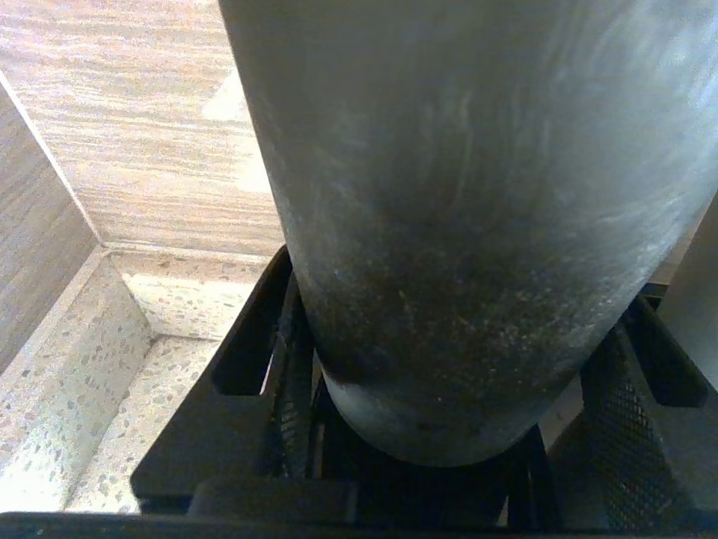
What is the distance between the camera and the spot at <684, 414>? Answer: 0.057 meters
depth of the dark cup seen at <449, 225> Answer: 0.042 meters
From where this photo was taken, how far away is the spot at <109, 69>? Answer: 0.168 meters
